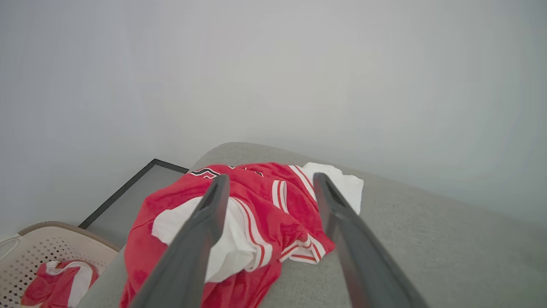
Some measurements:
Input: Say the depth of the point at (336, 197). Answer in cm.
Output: ~8.3 cm
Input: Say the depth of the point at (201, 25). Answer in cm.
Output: ~46.6 cm
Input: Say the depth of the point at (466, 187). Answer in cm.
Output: ~52.2 cm
